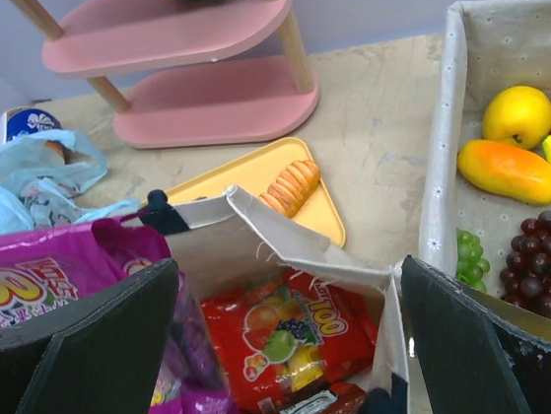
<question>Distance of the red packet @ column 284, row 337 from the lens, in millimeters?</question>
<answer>395</answer>
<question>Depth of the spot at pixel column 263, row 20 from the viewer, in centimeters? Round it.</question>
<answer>48</answer>
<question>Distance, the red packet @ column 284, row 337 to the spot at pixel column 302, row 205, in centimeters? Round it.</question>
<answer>21</answer>
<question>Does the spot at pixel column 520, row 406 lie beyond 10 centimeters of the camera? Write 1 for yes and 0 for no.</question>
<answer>0</answer>
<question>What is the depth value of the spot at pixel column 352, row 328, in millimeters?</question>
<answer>396</answer>
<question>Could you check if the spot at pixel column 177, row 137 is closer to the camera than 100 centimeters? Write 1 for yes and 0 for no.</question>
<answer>1</answer>
